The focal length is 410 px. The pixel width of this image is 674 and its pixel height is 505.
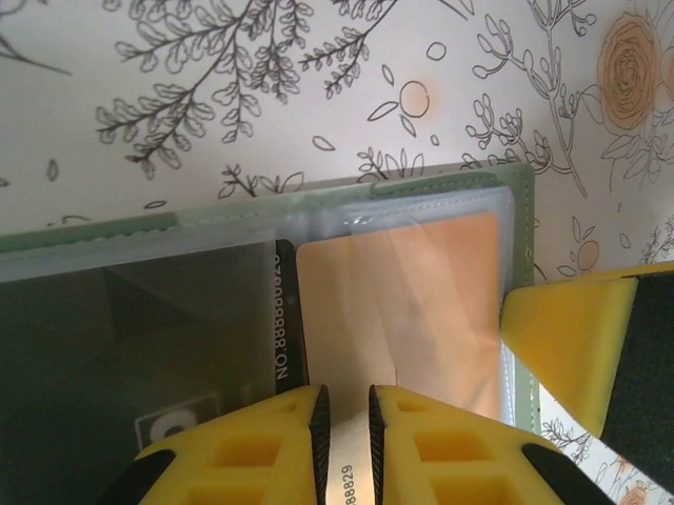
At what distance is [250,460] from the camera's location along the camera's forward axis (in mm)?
71

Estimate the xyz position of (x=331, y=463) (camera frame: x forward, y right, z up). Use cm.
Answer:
(10.2, -0.2, -5.3)

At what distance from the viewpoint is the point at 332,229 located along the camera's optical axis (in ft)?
0.308

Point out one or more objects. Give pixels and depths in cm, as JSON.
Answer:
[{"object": "tan card", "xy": [412, 306], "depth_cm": 10.6}, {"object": "open card holder", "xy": [453, 189], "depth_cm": 11.0}, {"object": "dark card", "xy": [126, 337], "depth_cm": 7.7}]

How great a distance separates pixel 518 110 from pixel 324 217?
0.071 m

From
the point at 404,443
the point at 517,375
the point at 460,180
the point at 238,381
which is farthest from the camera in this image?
the point at 517,375

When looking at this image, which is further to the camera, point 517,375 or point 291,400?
point 517,375

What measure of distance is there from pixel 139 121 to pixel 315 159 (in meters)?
0.036

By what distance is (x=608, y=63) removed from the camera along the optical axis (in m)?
0.137

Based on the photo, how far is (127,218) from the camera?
2.94 inches

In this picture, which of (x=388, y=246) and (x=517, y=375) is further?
(x=517, y=375)

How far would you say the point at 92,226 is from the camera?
0.072m

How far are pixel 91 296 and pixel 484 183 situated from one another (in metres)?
0.100

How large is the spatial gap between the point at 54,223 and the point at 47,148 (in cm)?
1.3

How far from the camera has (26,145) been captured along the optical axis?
6.6cm

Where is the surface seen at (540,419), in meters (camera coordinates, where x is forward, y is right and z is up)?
(0.150, 0.074, -0.061)

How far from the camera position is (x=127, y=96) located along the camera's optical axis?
0.237ft

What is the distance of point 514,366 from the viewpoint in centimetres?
13.4
